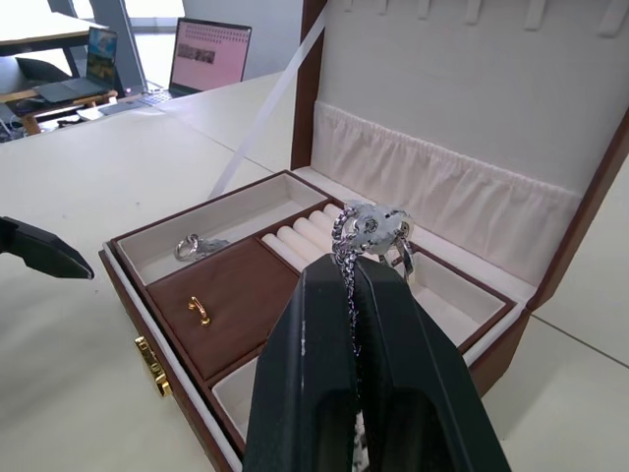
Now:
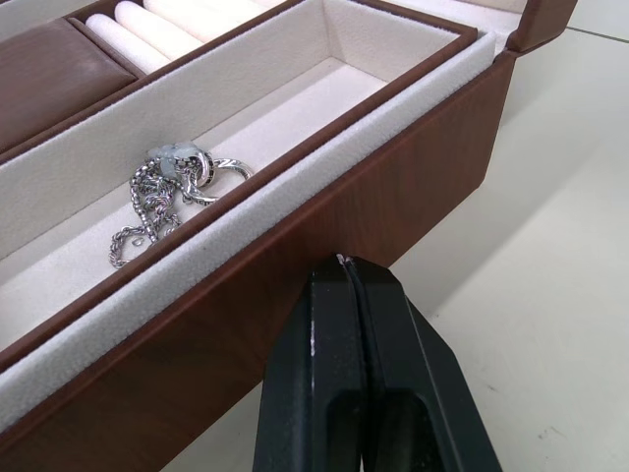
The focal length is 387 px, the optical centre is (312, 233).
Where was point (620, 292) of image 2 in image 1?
[574, 442]
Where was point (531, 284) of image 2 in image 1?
[524, 433]
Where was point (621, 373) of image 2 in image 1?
out of view
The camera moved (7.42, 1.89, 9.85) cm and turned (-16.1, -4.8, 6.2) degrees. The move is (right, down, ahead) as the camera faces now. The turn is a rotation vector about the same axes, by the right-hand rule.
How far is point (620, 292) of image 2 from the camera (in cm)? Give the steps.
Match in image 1: (574, 442)
Lens distortion: small
Corrected for the turn = (574, 442) rotated by (16.1, 4.8, -6.2) degrees = (611, 297)
Disparity in x = 611 - 620 = -9 px, too small to triangulate
Depth ≈ 11.9 cm
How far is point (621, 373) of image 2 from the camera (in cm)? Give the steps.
Match in image 1: out of view, so can't triangulate
Depth ≈ 10.6 cm
